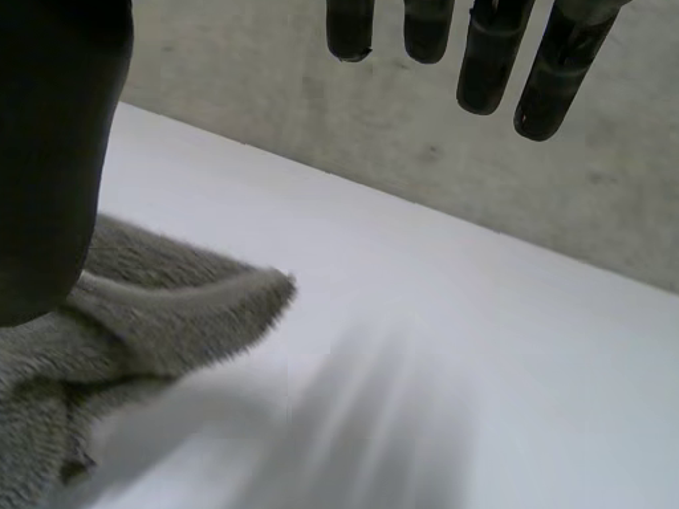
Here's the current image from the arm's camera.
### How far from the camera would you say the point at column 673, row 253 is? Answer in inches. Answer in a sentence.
In this image, the depth of the point at column 673, row 253 is roughly 25.5 inches.

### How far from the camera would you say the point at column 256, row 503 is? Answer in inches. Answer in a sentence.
In this image, the depth of the point at column 256, row 503 is roughly 12.2 inches.

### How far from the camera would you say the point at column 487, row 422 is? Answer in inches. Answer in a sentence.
In this image, the depth of the point at column 487, row 422 is roughly 15.5 inches.

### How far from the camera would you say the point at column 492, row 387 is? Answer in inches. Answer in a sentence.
In this image, the depth of the point at column 492, row 387 is roughly 16.9 inches.

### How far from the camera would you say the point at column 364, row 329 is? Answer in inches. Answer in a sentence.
In this image, the depth of the point at column 364, row 329 is roughly 18.7 inches.

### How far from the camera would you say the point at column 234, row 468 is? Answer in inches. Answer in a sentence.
In this image, the depth of the point at column 234, row 468 is roughly 12.9 inches.

